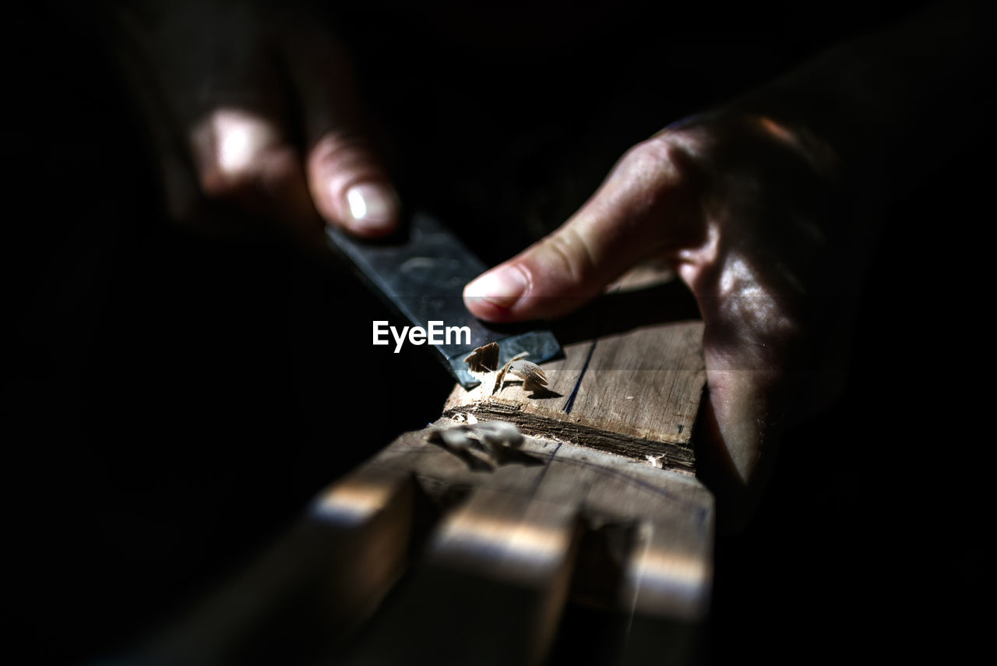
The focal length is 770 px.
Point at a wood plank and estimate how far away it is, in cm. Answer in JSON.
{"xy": [611, 395], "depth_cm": 20.6}
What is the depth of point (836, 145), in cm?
26.9
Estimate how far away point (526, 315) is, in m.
0.235
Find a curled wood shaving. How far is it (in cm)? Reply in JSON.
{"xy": [480, 442], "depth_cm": 18.3}
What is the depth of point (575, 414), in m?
0.198
